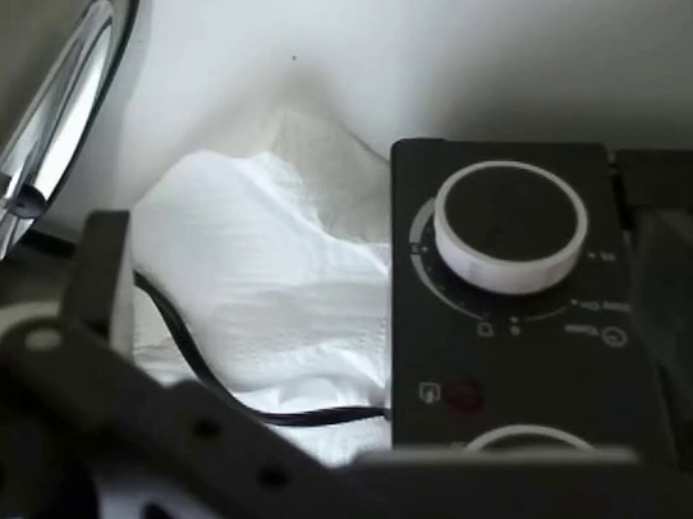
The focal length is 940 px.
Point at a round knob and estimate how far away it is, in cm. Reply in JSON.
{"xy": [508, 220], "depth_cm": 27.1}
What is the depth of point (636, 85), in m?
0.322
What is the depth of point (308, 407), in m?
0.434
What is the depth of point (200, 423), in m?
0.092
